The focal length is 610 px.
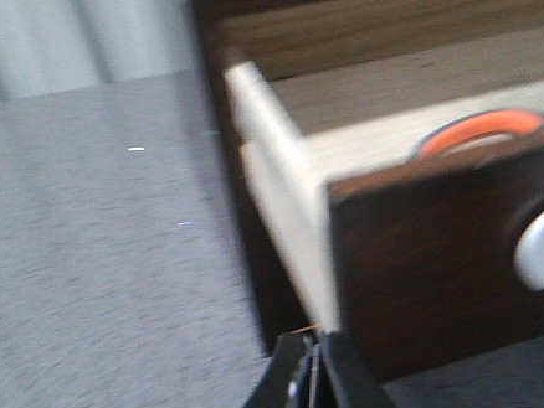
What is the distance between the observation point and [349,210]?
152mm

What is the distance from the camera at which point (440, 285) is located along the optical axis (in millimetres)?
174

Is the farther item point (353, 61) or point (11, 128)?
point (11, 128)

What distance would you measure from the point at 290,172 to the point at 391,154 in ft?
0.38

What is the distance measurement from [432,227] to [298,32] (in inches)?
9.23

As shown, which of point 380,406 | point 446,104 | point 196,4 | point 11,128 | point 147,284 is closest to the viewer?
point 380,406

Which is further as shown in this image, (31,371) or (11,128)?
(11,128)

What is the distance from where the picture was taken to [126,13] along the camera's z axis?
0.72 m

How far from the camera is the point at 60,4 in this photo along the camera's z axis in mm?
697

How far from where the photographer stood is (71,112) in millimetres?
699

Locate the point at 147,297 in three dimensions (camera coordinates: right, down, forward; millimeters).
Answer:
(-84, 63, 420)

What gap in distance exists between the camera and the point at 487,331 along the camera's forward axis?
191mm

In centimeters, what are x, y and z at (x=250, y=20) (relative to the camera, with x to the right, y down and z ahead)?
(-0.9, -7.7, 26.0)

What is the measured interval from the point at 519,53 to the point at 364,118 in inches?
4.91

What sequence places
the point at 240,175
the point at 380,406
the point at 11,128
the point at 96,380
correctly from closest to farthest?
the point at 380,406 → the point at 240,175 → the point at 96,380 → the point at 11,128

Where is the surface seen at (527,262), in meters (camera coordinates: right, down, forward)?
(0.073, 0.017, 0.171)

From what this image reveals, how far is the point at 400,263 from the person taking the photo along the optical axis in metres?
0.17

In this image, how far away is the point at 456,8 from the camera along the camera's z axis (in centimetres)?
38.8

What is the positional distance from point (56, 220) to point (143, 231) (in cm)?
8.1

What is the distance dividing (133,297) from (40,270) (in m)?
0.09

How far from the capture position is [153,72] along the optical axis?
77.1 centimetres

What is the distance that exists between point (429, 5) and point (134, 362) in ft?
0.93

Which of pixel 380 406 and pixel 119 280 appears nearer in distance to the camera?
pixel 380 406
